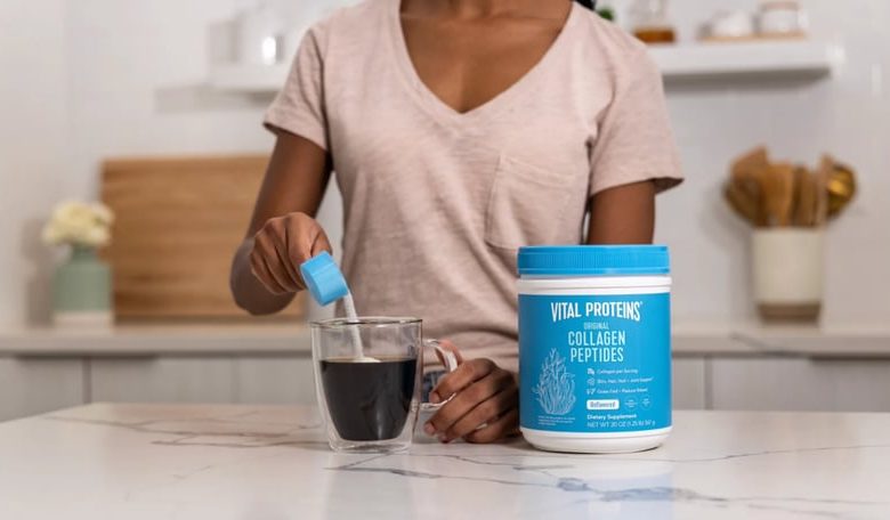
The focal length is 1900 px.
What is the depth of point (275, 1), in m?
3.08
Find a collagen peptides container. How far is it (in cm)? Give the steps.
Pixel: (596, 348)
Endpoints: (593, 245), (596, 451)
Size in the image = sqrt((596 - 593)^2 + (451 - 245)^2) = 206 px
Physical size: about 16.2 cm
Distance from the camera = focal length * physical size / size in the image = 1900 * 16.2 / 206 = 149.4 cm
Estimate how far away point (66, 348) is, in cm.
269.8
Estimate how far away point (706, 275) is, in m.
2.95
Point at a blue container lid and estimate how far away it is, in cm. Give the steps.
Pixel: (593, 260)
Endpoints: (518, 260), (669, 260)
Size in the image = 669 - 518 = 151 px
Physical size: about 11.9 cm
Distance from the camera = focal length * physical size / size in the image = 1900 * 11.9 / 151 = 149.7 cm
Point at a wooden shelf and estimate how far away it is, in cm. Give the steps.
Pixel: (665, 59)
Endpoints: (213, 78), (843, 59)
Size in the image = sqrt((843 - 213)^2 + (78 - 59)^2) = 630 px
Physical size: about 92.9 cm
Distance from the camera = focal length * physical size / size in the image = 1900 * 92.9 / 630 = 280.2 cm
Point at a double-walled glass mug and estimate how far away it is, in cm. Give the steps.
Pixel: (371, 380)
Endpoints: (366, 451), (374, 317)
Size in the image = sqrt((374 - 366)^2 + (451 - 317)^2) = 134 px
Physical size: about 10.8 cm
Distance from the camera = focal length * physical size / size in the image = 1900 * 10.8 / 134 = 153.1 cm
